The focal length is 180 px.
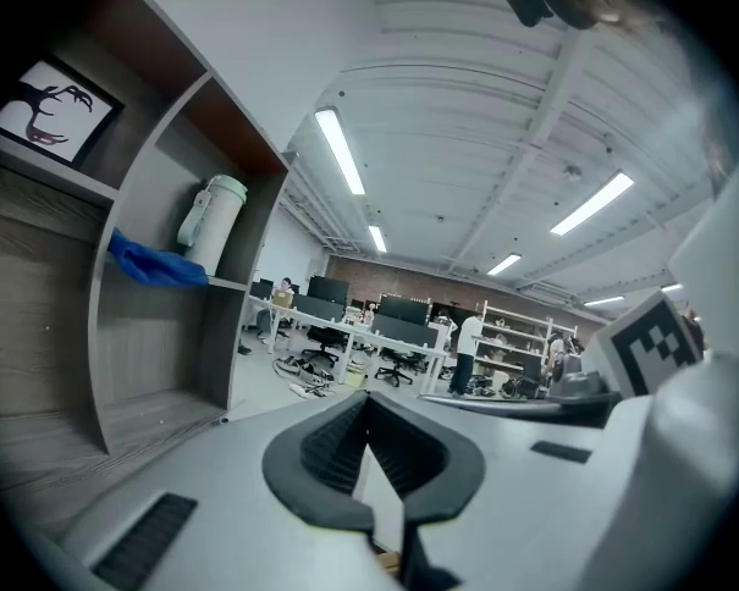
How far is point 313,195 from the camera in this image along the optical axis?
297.5 centimetres

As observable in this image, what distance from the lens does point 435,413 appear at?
74 mm

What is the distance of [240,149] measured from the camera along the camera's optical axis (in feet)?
0.89

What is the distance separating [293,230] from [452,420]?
465.1cm

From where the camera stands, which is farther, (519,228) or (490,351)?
(490,351)

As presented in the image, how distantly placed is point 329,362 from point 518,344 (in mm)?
4543

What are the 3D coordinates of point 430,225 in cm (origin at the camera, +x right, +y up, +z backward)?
(115.1, 132.7, -328.4)

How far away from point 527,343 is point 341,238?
17.719 ft

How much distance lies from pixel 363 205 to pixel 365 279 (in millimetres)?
2115

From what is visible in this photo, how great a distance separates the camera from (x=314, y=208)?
3.52 meters

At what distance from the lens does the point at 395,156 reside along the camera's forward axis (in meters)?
1.95

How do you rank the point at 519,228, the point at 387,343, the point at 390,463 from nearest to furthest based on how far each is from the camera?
1. the point at 390,463
2. the point at 387,343
3. the point at 519,228

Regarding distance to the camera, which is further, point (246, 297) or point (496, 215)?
point (496, 215)

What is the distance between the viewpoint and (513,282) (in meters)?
4.16

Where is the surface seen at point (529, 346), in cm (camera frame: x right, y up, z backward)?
(406.9, -125.0, -375.6)

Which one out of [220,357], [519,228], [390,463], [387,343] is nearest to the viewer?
[390,463]

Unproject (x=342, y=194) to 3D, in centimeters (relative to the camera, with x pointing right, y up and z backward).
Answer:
(-45.7, 175.8, -296.9)

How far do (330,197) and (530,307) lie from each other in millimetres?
5508

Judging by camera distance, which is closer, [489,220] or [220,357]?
[220,357]

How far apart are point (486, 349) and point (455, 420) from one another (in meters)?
5.02

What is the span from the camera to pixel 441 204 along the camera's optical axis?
261.4 centimetres

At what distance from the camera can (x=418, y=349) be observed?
82.09 inches

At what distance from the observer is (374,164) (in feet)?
7.07
